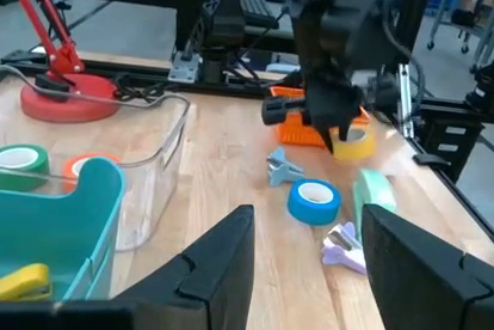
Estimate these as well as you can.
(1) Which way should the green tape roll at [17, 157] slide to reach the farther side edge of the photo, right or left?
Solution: right
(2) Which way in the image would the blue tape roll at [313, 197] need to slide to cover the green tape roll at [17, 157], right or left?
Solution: left
